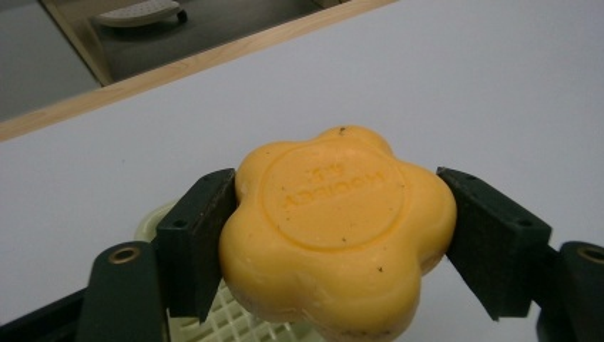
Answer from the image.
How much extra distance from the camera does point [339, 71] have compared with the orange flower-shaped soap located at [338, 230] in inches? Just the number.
10.3
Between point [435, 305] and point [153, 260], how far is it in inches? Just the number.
7.0
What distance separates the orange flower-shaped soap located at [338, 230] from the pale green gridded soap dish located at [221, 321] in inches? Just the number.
5.6
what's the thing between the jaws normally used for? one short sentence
It's used for washing hands or body.
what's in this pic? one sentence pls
A black gripper holds an orange-yellow flower-shaped soap bar above a pale green gridded dish on a white table with a wood edge.
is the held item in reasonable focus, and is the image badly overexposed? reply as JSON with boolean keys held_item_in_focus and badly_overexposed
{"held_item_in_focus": true, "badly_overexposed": false}
